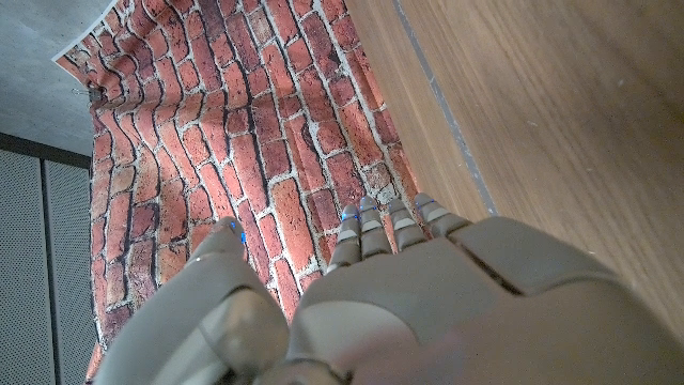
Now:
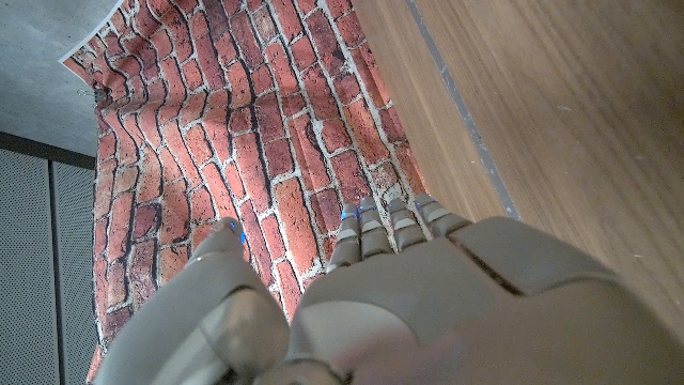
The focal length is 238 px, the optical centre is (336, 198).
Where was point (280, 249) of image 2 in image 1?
[277, 248]
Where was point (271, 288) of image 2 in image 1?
[269, 285]
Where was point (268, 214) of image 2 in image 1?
[266, 214]
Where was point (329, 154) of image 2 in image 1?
[325, 155]
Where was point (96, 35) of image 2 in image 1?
[90, 34]
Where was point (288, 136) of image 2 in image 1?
[284, 137]
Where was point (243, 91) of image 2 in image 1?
[239, 92]
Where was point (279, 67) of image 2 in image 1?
[275, 69]
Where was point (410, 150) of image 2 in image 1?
[403, 151]
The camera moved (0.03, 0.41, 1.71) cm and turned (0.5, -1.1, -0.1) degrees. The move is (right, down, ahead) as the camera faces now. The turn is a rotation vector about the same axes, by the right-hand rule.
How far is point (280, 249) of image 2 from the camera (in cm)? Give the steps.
In image 1: (277, 248)
Lens distortion: small
With the camera's turn undone = (277, 248) rotated by (-0.5, 1.1, 0.1) degrees = (282, 250)
Parallax in x = 282 - 280 = 2 px, too small to triangulate
Depth ≈ 49.7 cm
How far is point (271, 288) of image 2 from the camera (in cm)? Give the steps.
In image 1: (269, 285)
Lens distortion: small, but non-square pixels can throw off triangulation
Depth ≈ 52.9 cm
